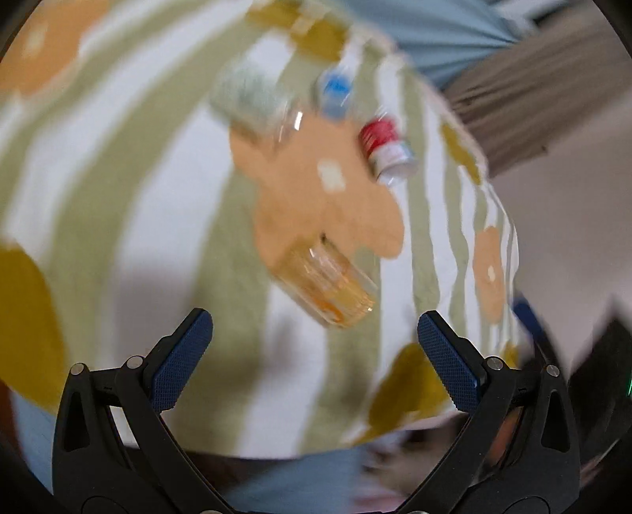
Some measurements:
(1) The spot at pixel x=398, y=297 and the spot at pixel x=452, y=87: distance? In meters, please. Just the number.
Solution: 1.047
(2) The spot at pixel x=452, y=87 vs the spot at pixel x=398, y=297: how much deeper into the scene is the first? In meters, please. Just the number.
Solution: 0.477
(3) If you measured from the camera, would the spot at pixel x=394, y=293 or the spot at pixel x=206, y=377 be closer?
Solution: spot at pixel x=206, y=377
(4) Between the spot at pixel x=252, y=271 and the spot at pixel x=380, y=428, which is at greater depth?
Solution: spot at pixel x=380, y=428
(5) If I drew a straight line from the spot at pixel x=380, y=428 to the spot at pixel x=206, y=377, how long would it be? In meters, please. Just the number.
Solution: 0.234
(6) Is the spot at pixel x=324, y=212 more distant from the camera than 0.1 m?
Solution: yes
